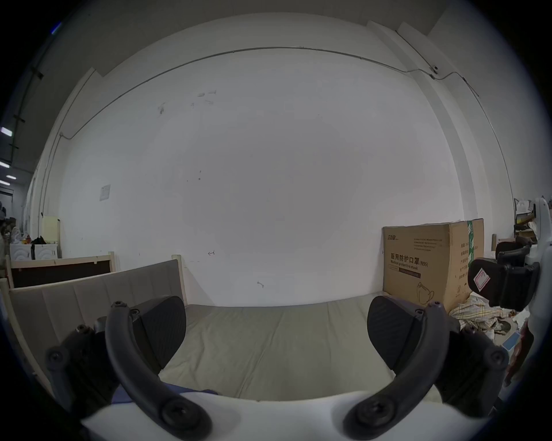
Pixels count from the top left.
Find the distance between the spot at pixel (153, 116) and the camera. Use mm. Estimated at 1156 mm.
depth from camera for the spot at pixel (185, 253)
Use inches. Its depth is about 41.9 in.
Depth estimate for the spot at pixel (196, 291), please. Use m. The camera is 1.043 m from the spot at pixel (196, 291).
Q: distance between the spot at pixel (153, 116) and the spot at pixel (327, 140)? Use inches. My estimate is 68.5 in.
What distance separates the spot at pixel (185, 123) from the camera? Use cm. The camera is 114.0 cm from the spot at pixel (185, 123).
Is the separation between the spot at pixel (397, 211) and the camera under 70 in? Yes
